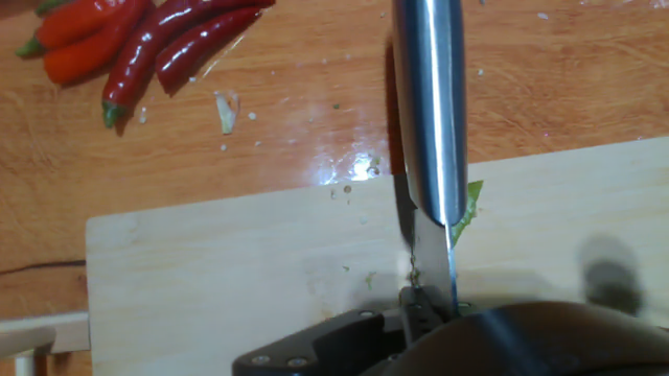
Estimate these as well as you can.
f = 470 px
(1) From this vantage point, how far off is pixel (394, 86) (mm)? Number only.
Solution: 260
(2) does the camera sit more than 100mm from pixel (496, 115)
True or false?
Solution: True.
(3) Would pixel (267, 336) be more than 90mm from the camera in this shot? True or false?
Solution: True.
